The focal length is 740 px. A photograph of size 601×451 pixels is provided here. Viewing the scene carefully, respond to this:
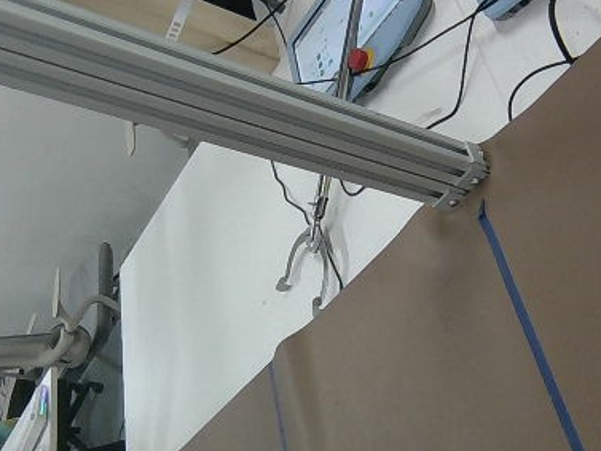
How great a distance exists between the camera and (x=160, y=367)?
1547 mm

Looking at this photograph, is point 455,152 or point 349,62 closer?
point 455,152

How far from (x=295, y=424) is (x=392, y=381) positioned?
0.616 ft

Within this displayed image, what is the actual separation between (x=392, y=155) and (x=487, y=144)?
0.353ft

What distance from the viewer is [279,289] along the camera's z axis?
116.7cm

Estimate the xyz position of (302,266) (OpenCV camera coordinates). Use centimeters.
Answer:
(0.3, 6.4, 114.0)

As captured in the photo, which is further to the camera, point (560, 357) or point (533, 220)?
point (533, 220)

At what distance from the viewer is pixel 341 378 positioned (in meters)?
0.81

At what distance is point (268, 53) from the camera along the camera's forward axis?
52.05 inches

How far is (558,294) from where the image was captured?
58.2 centimetres

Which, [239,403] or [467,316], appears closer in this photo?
[467,316]

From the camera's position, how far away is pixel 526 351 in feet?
1.96

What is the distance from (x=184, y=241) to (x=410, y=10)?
780 mm

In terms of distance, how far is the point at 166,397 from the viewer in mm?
1493

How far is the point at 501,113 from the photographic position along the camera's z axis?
32.60 inches

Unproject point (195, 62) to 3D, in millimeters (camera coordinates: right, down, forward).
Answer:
(-74, -116, 532)

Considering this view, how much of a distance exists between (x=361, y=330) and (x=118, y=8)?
72.0cm

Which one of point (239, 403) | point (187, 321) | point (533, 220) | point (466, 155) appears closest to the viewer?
point (533, 220)

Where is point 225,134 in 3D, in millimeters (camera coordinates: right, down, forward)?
(-58, -70, 576)

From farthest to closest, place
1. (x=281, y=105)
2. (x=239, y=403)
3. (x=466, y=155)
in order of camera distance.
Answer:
(x=239, y=403) > (x=466, y=155) > (x=281, y=105)

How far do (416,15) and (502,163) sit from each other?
14.90 inches

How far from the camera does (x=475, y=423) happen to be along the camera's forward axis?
0.63 metres

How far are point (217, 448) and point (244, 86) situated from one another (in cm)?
64.9
